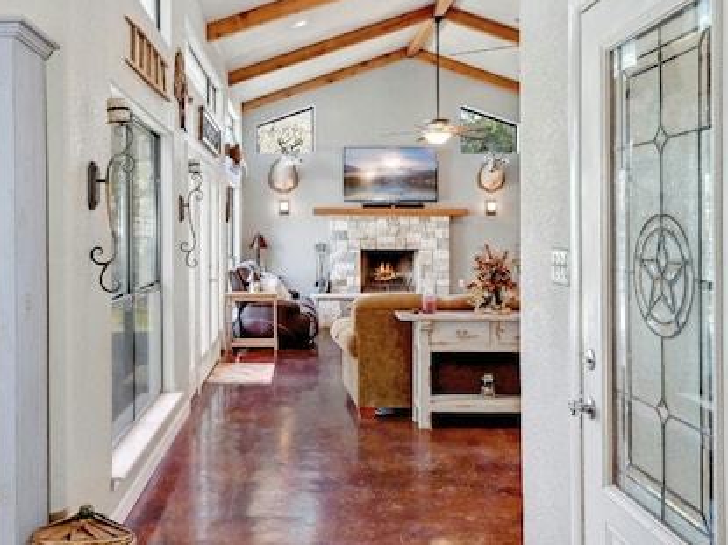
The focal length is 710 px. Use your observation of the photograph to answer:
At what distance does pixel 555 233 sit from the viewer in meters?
2.35

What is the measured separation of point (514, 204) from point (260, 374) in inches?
216

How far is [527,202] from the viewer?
264 cm

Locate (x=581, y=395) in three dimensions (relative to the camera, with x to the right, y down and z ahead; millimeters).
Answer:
(618, 351, 2136)

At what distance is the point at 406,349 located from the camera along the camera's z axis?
539cm

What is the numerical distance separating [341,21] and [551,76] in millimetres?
6205

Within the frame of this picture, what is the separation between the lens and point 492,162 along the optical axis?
423 inches

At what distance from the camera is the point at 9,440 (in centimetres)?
210

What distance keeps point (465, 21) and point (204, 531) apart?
751 centimetres

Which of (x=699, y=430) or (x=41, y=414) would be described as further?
(x=41, y=414)

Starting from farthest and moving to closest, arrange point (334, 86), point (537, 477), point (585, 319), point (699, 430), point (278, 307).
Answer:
1. point (334, 86)
2. point (278, 307)
3. point (537, 477)
4. point (585, 319)
5. point (699, 430)

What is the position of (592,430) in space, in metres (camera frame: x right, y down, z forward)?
(0.63, 0.44, 2.08)

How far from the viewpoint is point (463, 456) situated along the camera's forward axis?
4.53m

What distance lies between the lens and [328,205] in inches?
418

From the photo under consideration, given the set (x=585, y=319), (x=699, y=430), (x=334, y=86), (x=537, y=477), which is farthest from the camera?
(x=334, y=86)

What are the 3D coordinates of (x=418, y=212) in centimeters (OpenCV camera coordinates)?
(79, -89, 1065)

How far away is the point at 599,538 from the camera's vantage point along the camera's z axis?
206 centimetres

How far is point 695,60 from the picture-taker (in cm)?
159

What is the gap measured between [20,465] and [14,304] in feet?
1.66

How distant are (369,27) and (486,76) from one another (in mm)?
2718

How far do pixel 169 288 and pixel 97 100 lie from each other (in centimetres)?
240

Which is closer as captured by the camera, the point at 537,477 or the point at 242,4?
the point at 537,477
